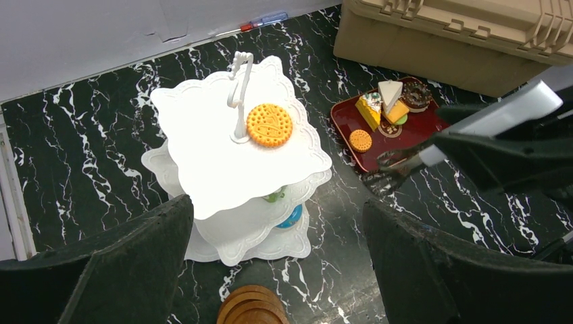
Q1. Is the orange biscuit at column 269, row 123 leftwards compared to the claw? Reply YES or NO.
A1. YES

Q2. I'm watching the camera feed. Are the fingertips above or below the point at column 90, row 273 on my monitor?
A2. above

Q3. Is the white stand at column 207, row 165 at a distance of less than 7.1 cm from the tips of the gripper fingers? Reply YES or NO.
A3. NO

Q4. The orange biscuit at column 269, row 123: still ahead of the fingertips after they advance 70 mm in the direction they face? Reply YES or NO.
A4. YES

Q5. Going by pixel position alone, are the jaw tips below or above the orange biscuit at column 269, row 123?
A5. below

